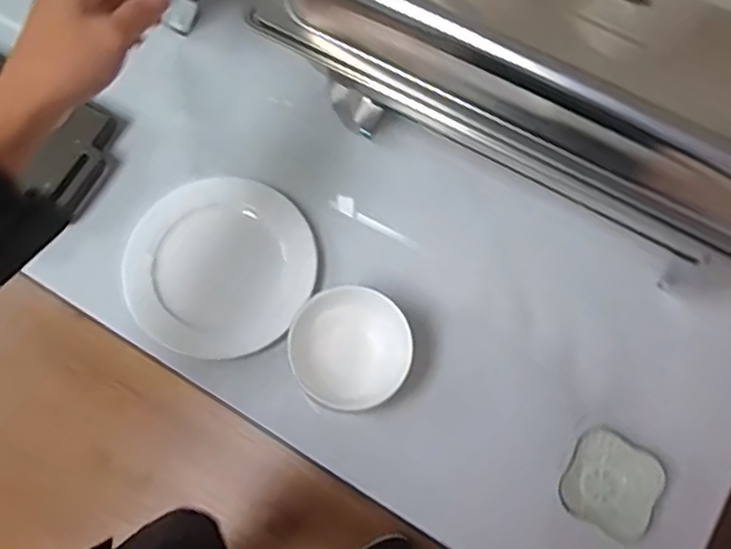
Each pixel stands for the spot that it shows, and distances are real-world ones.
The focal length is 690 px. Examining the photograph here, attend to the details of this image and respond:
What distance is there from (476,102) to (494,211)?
212 millimetres

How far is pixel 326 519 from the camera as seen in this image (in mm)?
1488

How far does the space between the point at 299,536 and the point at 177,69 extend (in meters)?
1.017

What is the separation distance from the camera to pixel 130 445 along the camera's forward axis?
168.1 centimetres

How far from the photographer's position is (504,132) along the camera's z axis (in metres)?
0.661

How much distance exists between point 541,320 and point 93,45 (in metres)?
0.525

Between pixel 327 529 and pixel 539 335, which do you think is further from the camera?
pixel 327 529

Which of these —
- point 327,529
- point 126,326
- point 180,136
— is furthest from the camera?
point 327,529

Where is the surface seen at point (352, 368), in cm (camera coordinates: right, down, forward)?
(-1.2, 9.2, 67.5)

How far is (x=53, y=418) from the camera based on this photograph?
166.6 centimetres

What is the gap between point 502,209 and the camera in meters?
0.828

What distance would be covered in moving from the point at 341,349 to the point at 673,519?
1.183 ft

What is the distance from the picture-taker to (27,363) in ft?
5.393

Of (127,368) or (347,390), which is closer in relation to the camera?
(347,390)

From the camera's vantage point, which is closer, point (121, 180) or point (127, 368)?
point (121, 180)

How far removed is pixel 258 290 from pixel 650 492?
0.436 metres

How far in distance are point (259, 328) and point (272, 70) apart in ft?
1.157

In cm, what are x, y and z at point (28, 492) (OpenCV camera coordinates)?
(-79.8, 51.7, 163.5)

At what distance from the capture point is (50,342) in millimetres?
1651

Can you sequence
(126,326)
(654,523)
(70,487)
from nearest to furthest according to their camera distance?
(654,523) < (126,326) < (70,487)

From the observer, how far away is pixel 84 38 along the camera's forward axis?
42.6cm

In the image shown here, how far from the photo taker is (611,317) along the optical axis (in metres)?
0.737

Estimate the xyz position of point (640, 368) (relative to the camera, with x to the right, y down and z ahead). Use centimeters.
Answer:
(28.7, 9.8, 72.1)
